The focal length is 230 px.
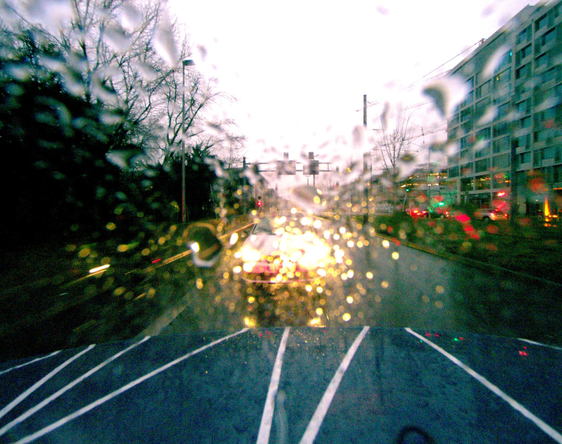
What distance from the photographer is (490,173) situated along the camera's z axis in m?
44.3

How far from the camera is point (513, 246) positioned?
8.29 meters

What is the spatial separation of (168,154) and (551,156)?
52.8 metres

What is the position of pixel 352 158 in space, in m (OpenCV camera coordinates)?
(7.01, -6.23, 22.34)

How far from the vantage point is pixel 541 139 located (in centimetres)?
3356

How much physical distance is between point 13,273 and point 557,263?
38.8 feet

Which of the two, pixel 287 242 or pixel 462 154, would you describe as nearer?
pixel 287 242

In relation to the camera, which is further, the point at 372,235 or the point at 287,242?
the point at 372,235

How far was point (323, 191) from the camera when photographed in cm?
4216

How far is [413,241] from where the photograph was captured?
9580mm

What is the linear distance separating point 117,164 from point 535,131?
52.9m

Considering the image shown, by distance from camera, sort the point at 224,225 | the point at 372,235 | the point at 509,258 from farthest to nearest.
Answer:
the point at 224,225, the point at 372,235, the point at 509,258

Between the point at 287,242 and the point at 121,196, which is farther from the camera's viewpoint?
the point at 121,196

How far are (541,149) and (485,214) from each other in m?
24.2

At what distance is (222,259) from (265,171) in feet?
68.2

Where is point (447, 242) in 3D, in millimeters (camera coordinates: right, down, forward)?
(6874, 847, 9513)

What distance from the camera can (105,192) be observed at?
24.3 ft

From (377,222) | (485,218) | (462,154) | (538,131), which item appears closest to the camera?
(377,222)

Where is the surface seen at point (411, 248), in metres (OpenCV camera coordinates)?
(4.71, 0.96, 8.36)

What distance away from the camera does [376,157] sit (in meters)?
12.7

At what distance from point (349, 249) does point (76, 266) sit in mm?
7986

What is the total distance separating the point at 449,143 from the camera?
184 feet

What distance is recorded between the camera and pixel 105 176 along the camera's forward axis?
29.8 ft
